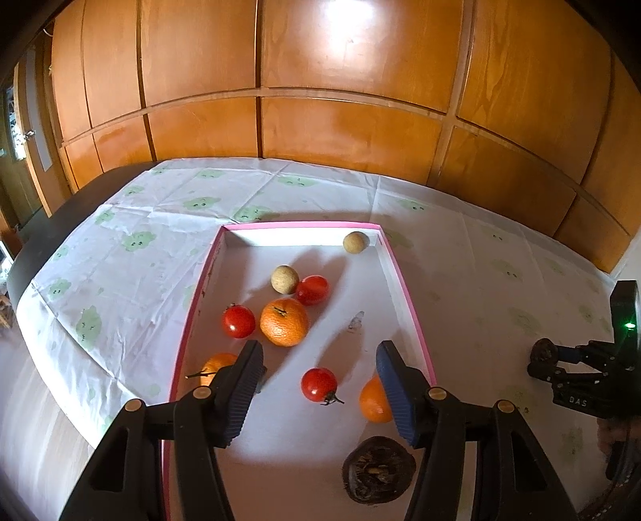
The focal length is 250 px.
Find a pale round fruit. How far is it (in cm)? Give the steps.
Pixel: (285, 279)
Edge pixels: (278, 292), (291, 267)
Size in the image = √((291 − 278)² + (292 − 267)²) = 28 px
Real size ≈ 2.6 cm
Distance from the camera = focal length × real size / size in the image = 250 × 2.6 / 28 = 23.2 cm
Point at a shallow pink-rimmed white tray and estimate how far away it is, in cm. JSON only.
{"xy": [281, 469], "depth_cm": 13.2}
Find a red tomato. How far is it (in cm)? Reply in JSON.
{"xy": [239, 322], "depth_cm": 18.9}
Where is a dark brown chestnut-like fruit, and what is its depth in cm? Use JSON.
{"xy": [379, 471], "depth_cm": 11.3}
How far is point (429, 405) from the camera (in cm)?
6.9
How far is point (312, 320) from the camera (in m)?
0.219
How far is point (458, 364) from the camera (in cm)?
19.7
